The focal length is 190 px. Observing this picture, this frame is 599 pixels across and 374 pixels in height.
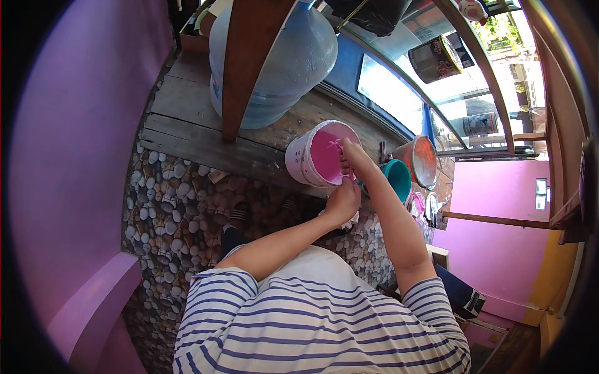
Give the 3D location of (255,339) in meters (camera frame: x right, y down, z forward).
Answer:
(-0.054, 0.174, 0.160)

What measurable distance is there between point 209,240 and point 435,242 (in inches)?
107.22

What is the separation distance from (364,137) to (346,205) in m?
0.499

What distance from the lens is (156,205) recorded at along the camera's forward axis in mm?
1033

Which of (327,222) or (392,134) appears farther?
(392,134)

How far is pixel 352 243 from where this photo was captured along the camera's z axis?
167.2 cm

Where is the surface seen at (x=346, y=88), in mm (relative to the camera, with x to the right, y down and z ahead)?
(179, -404, 707)

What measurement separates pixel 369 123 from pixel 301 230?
649 millimetres

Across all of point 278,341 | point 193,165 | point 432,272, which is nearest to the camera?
point 278,341

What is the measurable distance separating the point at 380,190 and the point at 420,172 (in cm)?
63.4

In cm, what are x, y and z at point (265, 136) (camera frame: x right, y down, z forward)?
(-12.7, -16.7, 61.8)

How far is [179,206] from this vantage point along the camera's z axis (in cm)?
109.7

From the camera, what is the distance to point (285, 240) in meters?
0.357

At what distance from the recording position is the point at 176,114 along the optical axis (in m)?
0.479

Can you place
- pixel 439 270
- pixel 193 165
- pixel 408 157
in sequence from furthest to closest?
1. pixel 439 270
2. pixel 193 165
3. pixel 408 157

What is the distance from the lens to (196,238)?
1.182m

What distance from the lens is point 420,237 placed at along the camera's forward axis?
33.5 cm

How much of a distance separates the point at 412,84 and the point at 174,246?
1.633m

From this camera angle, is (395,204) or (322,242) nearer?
(395,204)

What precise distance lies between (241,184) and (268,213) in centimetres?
27.6

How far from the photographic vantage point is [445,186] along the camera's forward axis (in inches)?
44.96

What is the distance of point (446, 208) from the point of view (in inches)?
45.61

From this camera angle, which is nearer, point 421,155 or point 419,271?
point 419,271
